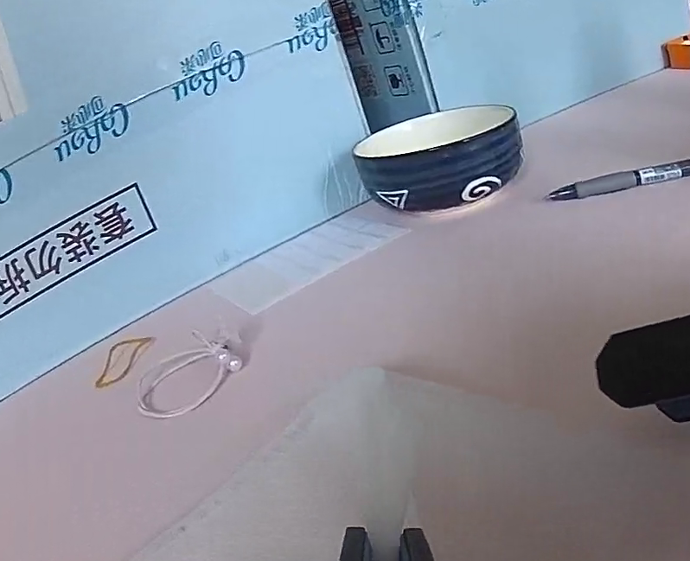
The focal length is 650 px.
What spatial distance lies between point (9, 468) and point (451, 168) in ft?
1.023

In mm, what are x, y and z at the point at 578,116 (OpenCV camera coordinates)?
(214, -160, 570)

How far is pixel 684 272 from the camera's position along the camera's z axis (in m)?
0.274

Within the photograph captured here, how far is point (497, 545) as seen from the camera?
173 mm

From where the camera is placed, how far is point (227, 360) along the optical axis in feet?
1.105

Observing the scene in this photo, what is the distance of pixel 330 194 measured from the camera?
49.2cm

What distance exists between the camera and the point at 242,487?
0.234 metres

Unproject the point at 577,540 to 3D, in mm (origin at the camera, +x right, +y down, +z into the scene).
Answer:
(66, 72, 164)

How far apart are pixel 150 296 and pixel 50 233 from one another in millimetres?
86

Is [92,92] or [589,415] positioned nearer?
[589,415]

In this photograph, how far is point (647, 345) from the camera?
0.424 ft

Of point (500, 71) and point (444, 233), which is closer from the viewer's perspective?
point (444, 233)

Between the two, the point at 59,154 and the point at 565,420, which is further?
the point at 59,154

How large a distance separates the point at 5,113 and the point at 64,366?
0.176 meters

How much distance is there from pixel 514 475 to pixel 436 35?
16.23 inches

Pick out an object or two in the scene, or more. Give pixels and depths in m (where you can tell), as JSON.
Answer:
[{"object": "bowl", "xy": [437, 158], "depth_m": 0.389}, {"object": "blue boxes", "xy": [29, 174], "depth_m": 0.388}, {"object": "pink desk", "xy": [635, 519], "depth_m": 0.163}, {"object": "hair tie", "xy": [185, 385]}, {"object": "shopping bag", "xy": [306, 468], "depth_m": 0.232}]

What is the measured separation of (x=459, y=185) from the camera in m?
0.399

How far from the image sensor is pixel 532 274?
0.317 m
